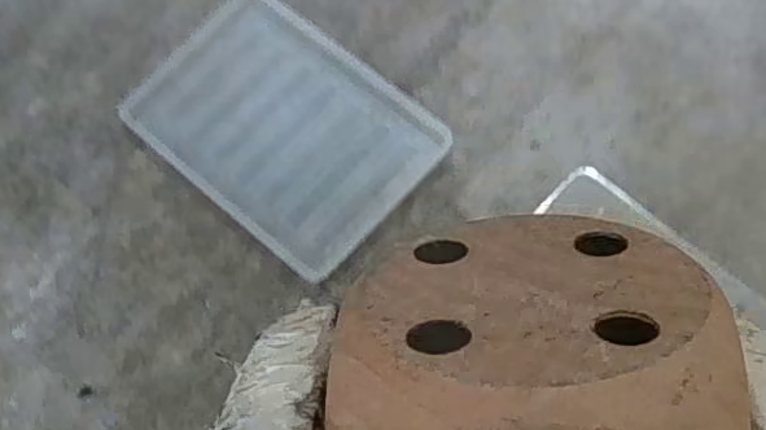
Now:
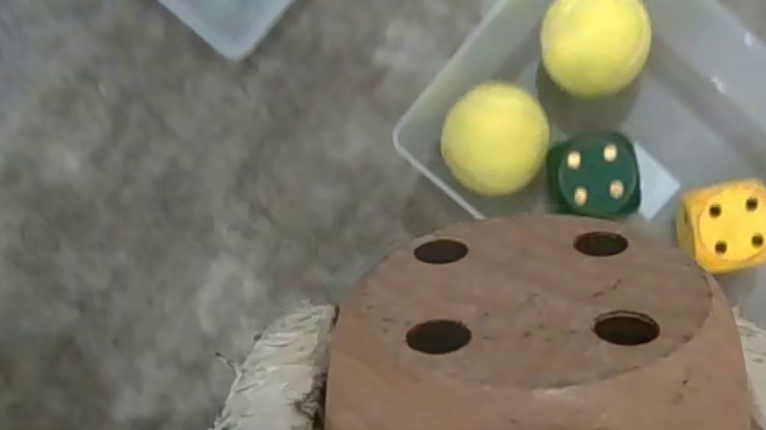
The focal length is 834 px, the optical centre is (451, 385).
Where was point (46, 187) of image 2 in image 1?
[153, 376]
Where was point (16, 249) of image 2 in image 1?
[121, 424]
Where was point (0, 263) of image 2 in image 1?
out of view
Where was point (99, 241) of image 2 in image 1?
[190, 419]
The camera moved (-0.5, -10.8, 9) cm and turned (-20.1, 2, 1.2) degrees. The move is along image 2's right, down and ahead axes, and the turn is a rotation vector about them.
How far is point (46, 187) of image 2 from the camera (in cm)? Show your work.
In image 1: (153, 376)
Lens distortion: small
Without the rotation = (153, 376) rotated by (20.1, -2, -1.2) degrees = (94, 75)
Shift in y = 75 - 187 = -112 px
Pixels from centre = 75 - 385 = -310 px
Depth = (focal length * move down - pixels from centre * move ahead) / shift = (834 * (-10.8) - (-310) * 9) / (-112) = (-9007.2 - (-2790)) / (-112) = -6217.2 / (-112) = 55.5 cm
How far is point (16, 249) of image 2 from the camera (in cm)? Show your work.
In image 1: (121, 424)
Lens distortion: small
Without the rotation = (121, 424) rotated by (20.1, -2, -1.2) degrees = (68, 129)
Shift in y = 129 - 249 = -120 px
Pixels from centre = 129 - 385 = -256 px
Depth = (focal length * move down - pixels from centre * move ahead) / shift = (834 * (-10.8) - (-256) * 9) / (-120) = (-9007.2 - (-2304)) / (-120) = -6703.2 / (-120) = 55.9 cm
